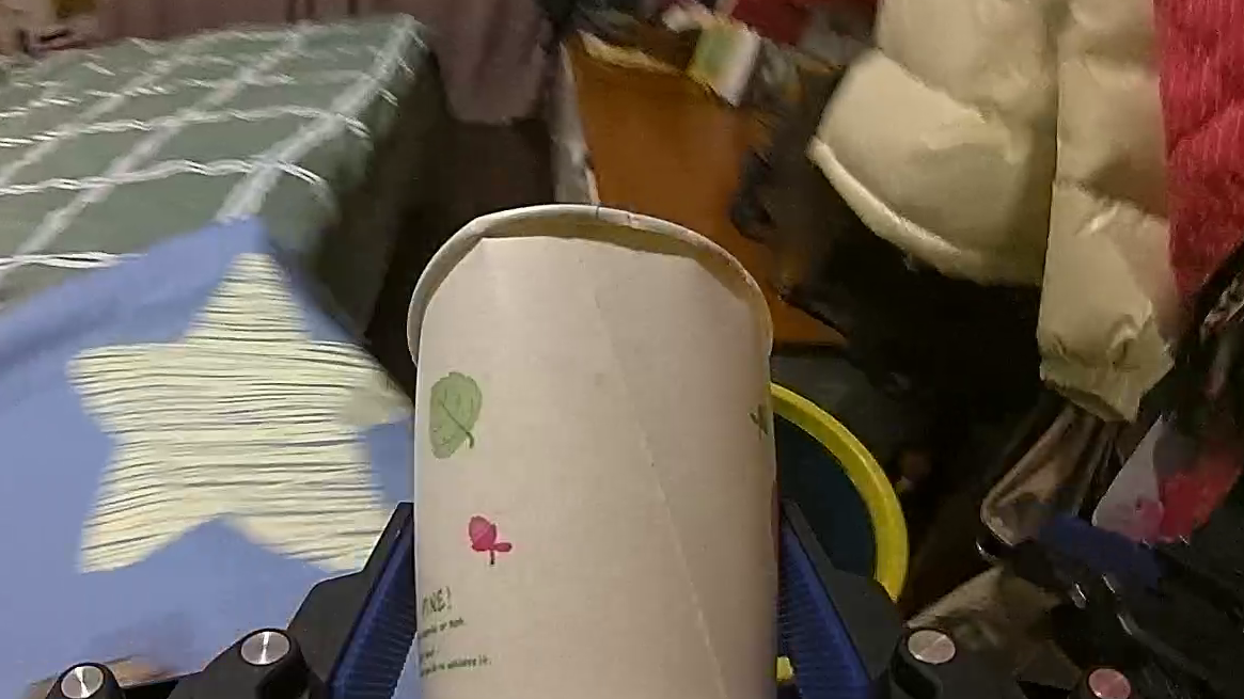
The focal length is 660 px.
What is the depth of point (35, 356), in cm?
29.3
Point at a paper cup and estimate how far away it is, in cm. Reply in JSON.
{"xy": [596, 549], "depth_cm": 8.5}
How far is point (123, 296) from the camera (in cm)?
34.0
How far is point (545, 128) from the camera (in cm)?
278.0
